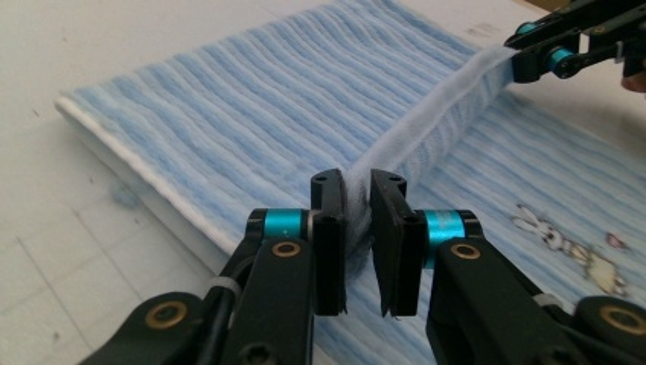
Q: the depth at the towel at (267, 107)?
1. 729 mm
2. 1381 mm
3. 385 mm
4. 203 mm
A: 4.
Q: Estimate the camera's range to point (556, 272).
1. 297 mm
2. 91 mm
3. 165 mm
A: 3.
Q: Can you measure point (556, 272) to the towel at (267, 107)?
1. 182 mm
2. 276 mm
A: 1.
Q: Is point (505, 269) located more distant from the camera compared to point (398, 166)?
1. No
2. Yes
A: 1.
